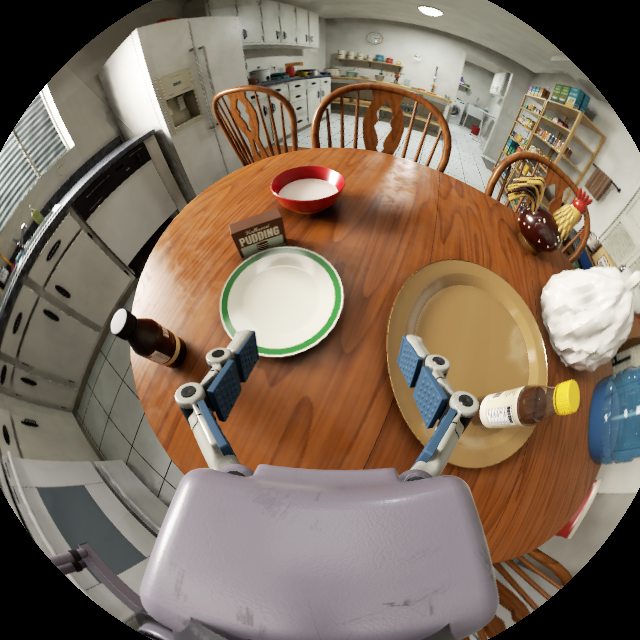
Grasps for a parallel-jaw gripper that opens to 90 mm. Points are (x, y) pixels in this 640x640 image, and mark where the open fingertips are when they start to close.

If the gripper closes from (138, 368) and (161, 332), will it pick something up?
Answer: No

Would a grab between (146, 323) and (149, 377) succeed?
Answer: No

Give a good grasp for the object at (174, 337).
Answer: [[128, 352], [146, 312]]

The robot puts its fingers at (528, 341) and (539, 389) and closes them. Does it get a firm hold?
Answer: No

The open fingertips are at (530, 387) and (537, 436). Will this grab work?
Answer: No

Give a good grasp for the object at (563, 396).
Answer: [[550, 376], [552, 426]]

